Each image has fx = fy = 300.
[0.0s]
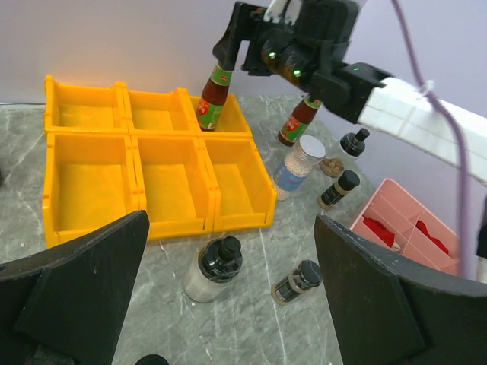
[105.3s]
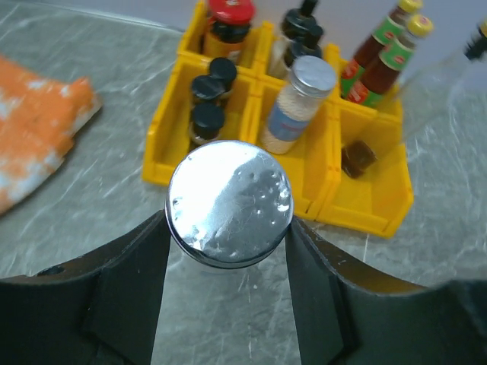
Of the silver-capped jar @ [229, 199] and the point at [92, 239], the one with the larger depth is the point at [92, 239].
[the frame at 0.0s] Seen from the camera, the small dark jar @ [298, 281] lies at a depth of 17.5 inches.
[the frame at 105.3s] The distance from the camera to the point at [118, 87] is 18.5 inches.
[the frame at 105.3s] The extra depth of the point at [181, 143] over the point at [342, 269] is 14.3 inches.
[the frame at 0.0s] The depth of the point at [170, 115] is 26.3 inches.
